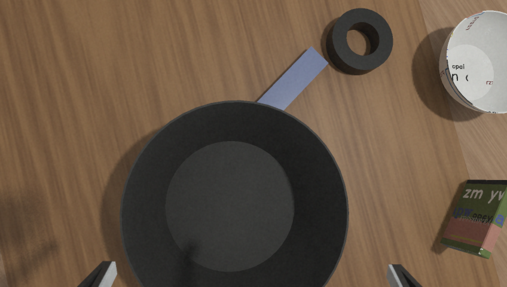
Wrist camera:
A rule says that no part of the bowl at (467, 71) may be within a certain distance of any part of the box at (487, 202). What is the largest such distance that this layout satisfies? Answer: 5.9 centimetres
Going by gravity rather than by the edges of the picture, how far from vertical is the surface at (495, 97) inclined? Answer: 37 degrees
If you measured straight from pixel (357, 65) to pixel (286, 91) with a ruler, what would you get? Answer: 6.9 centimetres
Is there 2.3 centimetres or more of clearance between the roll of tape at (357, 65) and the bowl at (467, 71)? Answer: yes
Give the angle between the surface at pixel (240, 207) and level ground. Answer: 0 degrees
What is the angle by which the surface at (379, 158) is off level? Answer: 0 degrees
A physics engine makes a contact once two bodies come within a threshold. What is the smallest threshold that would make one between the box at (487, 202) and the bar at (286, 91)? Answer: 17.9 centimetres
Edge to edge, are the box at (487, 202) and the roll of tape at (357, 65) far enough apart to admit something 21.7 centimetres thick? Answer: no
